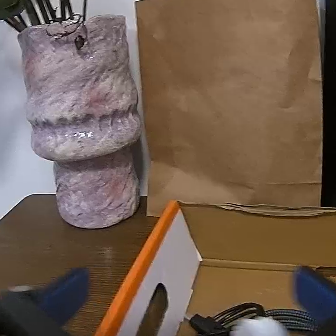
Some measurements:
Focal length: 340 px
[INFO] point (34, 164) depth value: 519 mm
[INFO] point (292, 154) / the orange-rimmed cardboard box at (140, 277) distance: 221 mm
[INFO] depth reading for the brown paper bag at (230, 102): 348 mm
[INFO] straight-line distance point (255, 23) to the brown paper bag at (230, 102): 91 mm
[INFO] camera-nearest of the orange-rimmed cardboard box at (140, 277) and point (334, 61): the orange-rimmed cardboard box at (140, 277)
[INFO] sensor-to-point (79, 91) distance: 322 mm
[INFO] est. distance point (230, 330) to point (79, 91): 257 mm
